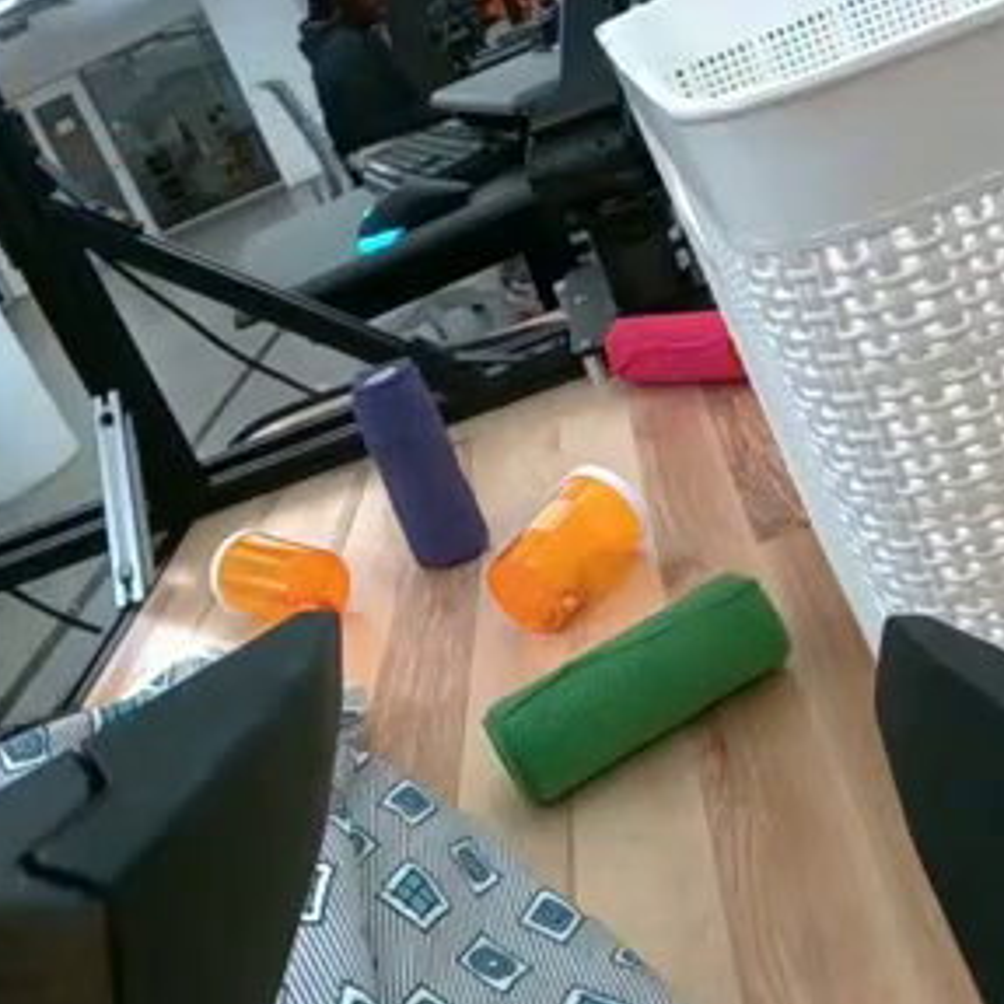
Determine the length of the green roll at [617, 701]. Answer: 4.2 inches.
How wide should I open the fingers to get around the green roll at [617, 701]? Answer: 1.4 inches.
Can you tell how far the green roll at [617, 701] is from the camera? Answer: 15.1 inches.
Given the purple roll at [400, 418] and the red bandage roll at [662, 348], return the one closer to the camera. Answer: The purple roll.
